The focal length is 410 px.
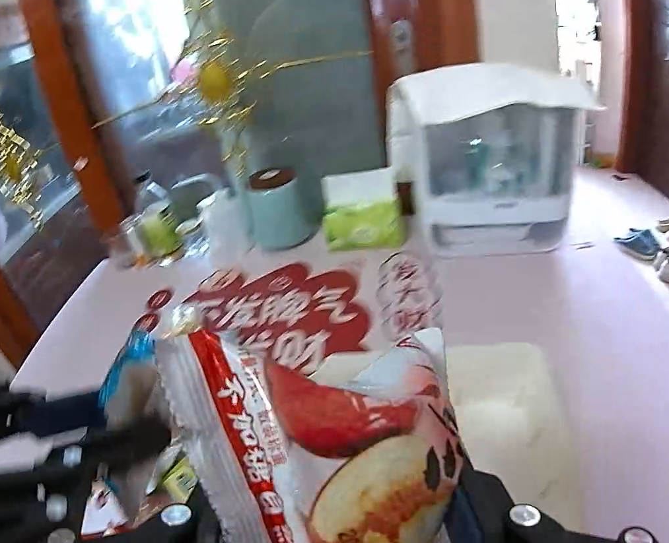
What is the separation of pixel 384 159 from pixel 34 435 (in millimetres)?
748

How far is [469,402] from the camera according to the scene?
0.403m

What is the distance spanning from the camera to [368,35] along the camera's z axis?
63.3 cm

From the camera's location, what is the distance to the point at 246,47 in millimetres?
657

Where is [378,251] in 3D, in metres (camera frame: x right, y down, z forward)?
(0.075, -0.035, 0.694)

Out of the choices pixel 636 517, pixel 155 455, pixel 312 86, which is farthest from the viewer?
pixel 312 86

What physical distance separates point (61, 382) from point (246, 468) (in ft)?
2.209

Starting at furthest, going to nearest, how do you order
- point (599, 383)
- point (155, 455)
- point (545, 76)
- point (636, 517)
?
point (545, 76), point (599, 383), point (636, 517), point (155, 455)

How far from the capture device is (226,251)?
78.8 cm

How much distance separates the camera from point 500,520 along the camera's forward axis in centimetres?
7.1

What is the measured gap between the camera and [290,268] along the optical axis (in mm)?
697

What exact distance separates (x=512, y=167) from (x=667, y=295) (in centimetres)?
158.7

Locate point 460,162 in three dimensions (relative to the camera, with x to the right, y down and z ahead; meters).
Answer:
(0.182, -0.165, 0.561)

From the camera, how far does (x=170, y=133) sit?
755mm

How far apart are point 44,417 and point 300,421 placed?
12.4cm

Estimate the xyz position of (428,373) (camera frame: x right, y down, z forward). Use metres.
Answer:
(0.028, 0.030, 0.113)

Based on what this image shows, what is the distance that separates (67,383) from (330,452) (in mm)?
669

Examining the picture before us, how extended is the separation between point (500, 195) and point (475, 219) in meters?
0.054

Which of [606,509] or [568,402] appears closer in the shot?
[606,509]

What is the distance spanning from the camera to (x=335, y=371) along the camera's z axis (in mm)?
395

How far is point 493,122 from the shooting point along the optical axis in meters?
0.524

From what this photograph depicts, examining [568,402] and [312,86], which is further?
[312,86]

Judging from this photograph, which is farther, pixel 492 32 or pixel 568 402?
pixel 492 32
